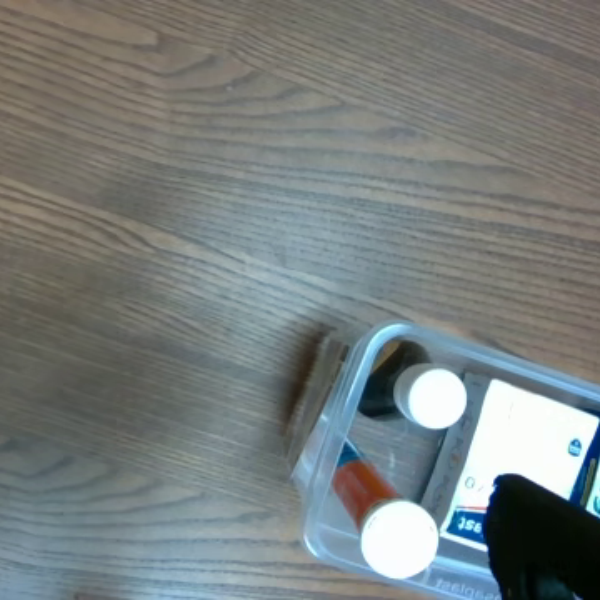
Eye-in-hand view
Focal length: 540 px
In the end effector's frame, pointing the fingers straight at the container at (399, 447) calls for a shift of 4.8 in to the right and 7.4 in down.
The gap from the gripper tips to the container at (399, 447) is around 12.5 in.
